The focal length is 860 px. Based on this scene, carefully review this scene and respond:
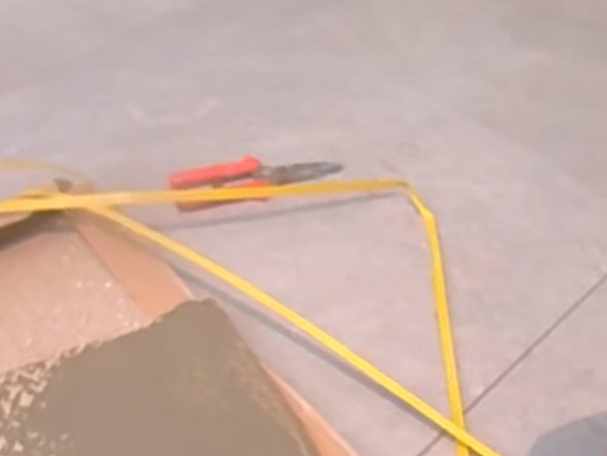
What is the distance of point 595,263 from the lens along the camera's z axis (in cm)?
80.6

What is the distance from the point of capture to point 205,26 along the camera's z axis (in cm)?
103.2

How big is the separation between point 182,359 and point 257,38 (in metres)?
0.483

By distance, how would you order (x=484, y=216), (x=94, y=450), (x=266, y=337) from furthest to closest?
(x=484, y=216) > (x=266, y=337) > (x=94, y=450)

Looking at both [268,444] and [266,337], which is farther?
[266,337]

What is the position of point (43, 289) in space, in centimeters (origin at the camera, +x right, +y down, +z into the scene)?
(-21.7, 5.1, 70.5)

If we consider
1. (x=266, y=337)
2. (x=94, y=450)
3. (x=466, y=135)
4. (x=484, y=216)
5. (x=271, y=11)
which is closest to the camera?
(x=94, y=450)

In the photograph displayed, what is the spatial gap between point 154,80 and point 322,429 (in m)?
0.482

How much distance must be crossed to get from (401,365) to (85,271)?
0.275 metres

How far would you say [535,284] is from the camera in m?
0.785

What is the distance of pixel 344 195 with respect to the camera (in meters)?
0.837

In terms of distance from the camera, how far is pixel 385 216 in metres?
0.819

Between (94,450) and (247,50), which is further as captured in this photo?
(247,50)

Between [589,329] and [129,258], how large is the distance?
399mm

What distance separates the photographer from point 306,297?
0.747 meters

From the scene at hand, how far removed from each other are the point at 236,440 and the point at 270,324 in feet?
0.394

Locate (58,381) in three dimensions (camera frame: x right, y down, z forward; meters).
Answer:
(-0.187, 0.117, 0.650)

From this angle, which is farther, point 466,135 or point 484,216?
point 466,135

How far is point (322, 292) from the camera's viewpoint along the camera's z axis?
0.754 metres

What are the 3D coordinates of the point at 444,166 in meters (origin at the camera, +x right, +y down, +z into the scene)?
(0.142, -0.063, 0.876)

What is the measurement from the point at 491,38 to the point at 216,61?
13.67 inches

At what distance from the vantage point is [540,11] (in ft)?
3.748

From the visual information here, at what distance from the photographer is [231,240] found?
773 millimetres
